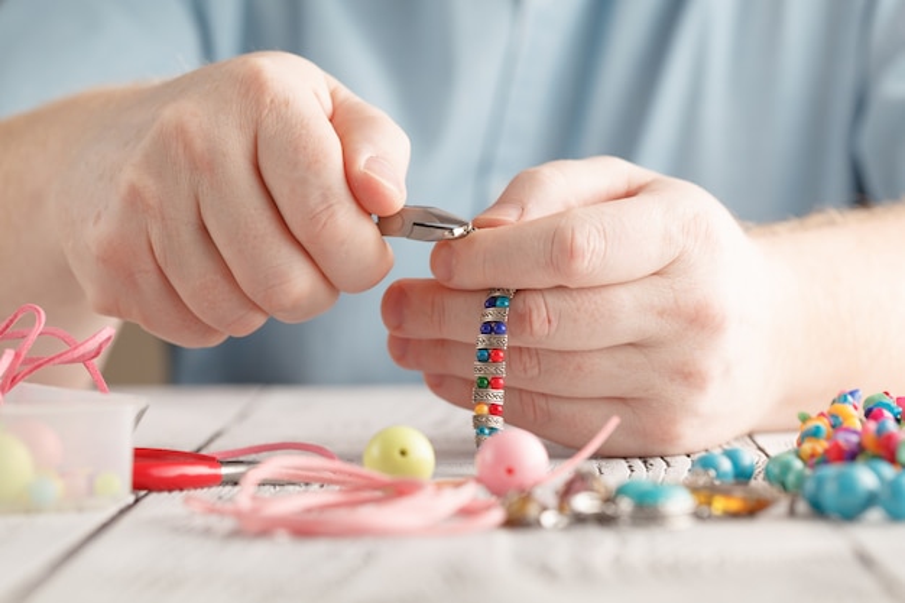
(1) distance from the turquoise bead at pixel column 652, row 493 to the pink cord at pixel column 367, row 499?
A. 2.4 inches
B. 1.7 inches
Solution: A
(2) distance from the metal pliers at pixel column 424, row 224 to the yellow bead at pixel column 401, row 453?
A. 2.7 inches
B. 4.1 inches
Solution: A
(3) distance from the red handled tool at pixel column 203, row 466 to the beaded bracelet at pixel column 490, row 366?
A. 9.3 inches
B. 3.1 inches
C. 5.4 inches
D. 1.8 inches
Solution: B
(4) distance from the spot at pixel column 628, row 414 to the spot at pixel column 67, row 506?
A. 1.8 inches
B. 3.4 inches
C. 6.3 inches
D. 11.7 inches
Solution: C
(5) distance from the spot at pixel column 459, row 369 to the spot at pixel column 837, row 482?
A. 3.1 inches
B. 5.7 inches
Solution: B
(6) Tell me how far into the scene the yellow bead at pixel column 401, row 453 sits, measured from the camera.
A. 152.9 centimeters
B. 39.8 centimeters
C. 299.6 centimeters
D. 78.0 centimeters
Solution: B
